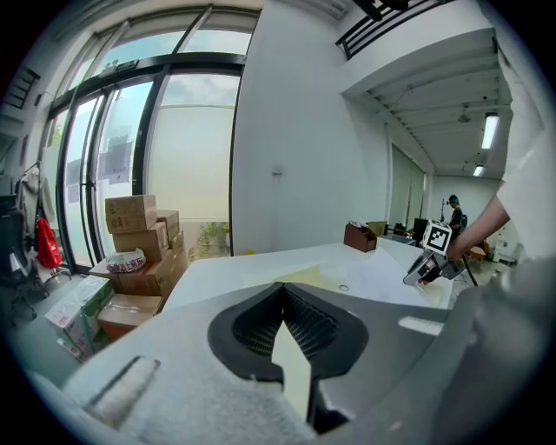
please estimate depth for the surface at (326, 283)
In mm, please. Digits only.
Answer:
362
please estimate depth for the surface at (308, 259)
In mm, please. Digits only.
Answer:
533
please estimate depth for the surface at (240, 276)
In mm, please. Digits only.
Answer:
391
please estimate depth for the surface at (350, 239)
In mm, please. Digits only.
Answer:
674
